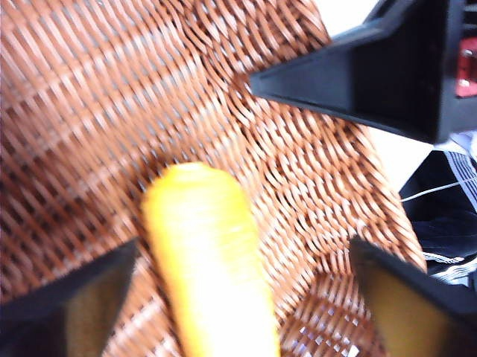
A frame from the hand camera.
Robot, how far forward along the gripper's axis is the yellow vegetable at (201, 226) from your fingertips? Roughly is fine. Answer: 43 mm along the approach axis.
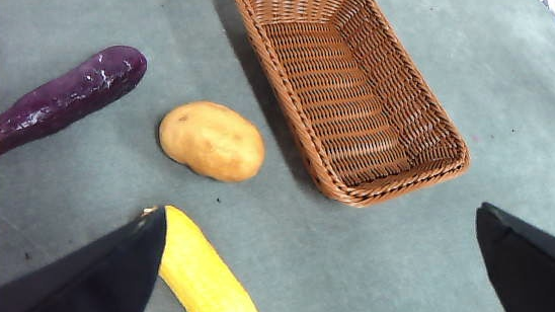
Robot, how far forward along the gripper's axis is the basket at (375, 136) from your fingertips? Roughly is fine. Answer: 390 mm along the approach axis.
